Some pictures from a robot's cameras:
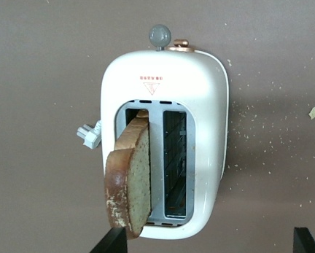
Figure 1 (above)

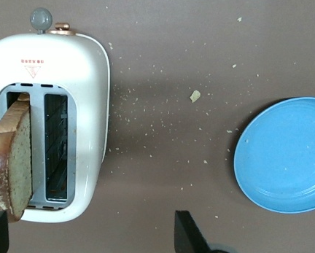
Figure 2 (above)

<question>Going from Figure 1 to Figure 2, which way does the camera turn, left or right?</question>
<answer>Right</answer>
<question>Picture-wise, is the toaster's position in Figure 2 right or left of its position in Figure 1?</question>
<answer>Left</answer>
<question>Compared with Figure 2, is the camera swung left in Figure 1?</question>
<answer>Yes</answer>
